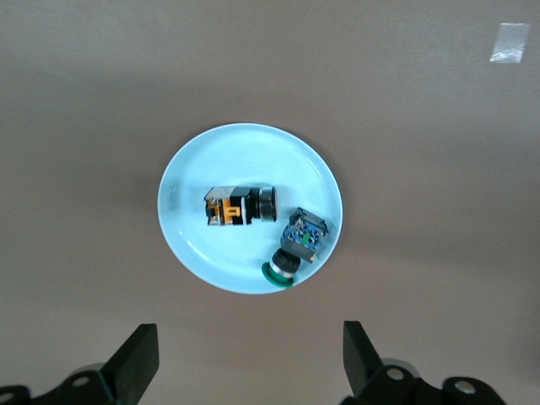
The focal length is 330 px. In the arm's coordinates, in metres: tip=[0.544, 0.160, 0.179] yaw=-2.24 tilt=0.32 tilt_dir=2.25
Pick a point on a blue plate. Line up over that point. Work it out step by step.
Blue plate: pixel (256, 155)
Spot straight below the gripper: (273, 208)
Offset right in the image ≈ -0.018 m
Offset up in the image ≈ 0.042 m
Image right, in the arm's axes = (cos(yaw), sin(yaw)) = (cos(-2.24), sin(-2.24)) = (-0.620, -0.784)
Image up, in the arm's axes = (-sin(yaw), cos(yaw)) = (0.784, -0.620)
Move = offset right × image right + offset up × image up = -0.018 × (-0.620, -0.784) + 0.042 × (0.784, -0.620) = (0.044, -0.012) m
Goal = tip + move = (0.544, 0.160) + (0.044, -0.012) = (0.588, 0.148) m
Distance to move = √(0.044² + (-0.012)²) = 0.046 m
Lined up before the move (within 0.02 m)? 0.046 ≥ 0.02, so no
